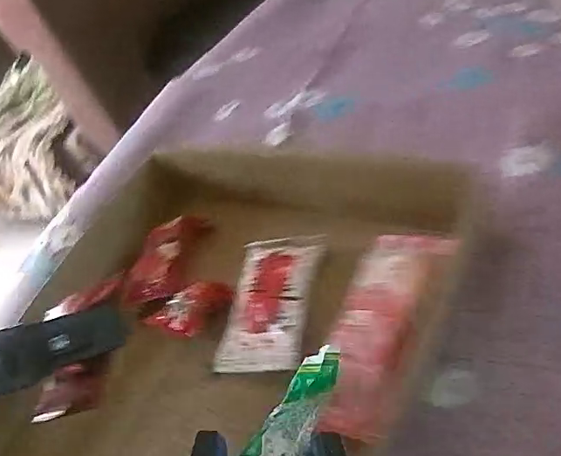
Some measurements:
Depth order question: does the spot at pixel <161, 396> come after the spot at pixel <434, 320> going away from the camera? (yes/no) yes
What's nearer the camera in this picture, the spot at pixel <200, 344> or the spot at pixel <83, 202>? spot at pixel <200, 344>
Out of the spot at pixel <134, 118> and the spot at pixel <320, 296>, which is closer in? spot at pixel <320, 296>
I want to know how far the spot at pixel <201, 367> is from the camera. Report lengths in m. 0.239
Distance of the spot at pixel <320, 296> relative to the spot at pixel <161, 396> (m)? 0.087
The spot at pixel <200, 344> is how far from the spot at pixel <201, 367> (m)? 0.013
